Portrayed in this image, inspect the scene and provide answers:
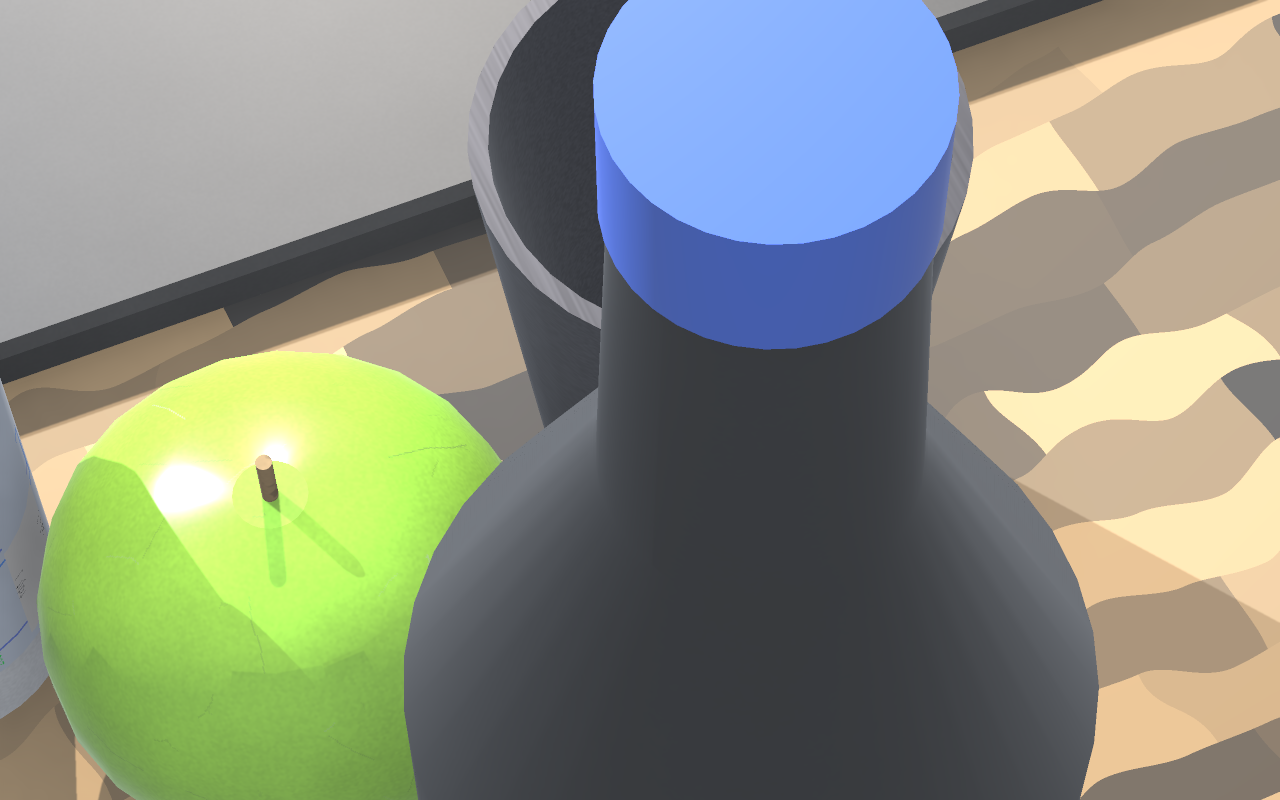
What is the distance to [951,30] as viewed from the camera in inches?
25.81

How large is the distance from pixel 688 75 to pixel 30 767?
32.6 cm

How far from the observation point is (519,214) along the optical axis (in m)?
0.559

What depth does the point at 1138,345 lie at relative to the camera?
2.084 feet

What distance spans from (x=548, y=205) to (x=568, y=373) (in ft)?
0.136

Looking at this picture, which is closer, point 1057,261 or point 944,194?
point 944,194

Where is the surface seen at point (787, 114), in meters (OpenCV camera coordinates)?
(0.012, -0.023, 0.300)

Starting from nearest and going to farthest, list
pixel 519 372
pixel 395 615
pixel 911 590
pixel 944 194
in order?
1. pixel 944 194
2. pixel 911 590
3. pixel 395 615
4. pixel 519 372

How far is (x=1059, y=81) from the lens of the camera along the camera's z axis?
66.1cm

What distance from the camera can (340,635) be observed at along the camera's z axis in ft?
1.761

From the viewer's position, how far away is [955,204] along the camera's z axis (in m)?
0.526

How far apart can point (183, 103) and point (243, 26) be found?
19 mm

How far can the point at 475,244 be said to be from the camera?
2.120ft

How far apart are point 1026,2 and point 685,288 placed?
0.365 m

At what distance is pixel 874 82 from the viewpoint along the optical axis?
30.2 cm

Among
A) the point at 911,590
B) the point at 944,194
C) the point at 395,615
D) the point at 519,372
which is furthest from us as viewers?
the point at 519,372

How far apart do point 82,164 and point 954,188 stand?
182mm

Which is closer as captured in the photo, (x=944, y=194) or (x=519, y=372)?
(x=944, y=194)

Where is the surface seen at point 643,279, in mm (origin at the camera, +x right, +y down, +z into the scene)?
(0, -10, 308)

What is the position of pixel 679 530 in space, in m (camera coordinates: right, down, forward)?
(0.004, 0.012, 0.342)

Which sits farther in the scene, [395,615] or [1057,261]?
[1057,261]

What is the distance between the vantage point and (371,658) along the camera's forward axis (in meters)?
0.538

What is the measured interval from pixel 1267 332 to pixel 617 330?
0.331m
